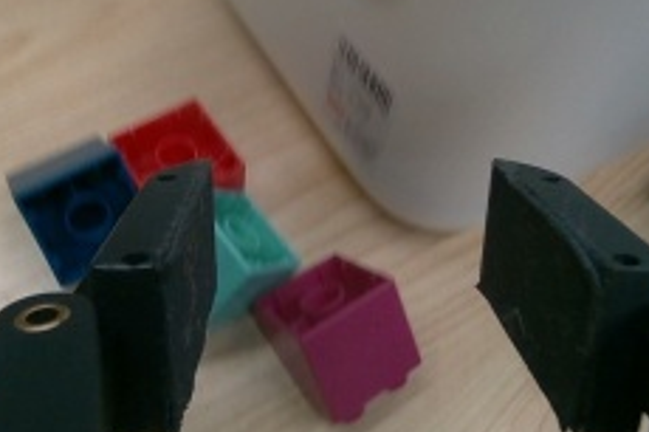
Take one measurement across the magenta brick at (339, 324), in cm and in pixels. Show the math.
Real size: about 4.1 cm
Endpoints: (304, 271), (383, 391)
Size in the image = sqrt((383 - 304)^2 + (391 - 271)^2) = 144 px
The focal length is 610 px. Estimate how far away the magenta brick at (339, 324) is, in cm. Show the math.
Depth = focal length * real size / size in the image = 610 * 4.1 / 144 = 17.4 cm
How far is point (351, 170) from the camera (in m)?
0.20
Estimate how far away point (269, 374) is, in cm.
18.0
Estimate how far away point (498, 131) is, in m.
0.15
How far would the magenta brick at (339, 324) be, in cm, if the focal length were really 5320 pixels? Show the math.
Depth = focal length * real size / size in the image = 5320 * 4.1 / 144 = 151.5 cm
